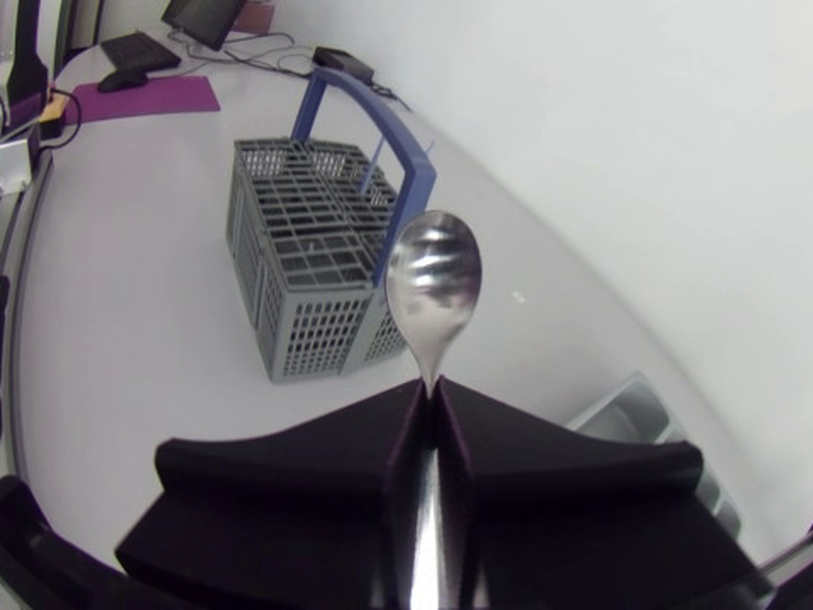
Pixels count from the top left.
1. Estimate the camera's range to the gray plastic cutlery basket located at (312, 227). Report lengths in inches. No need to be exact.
11 in
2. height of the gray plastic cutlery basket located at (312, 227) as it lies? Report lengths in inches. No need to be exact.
8 in
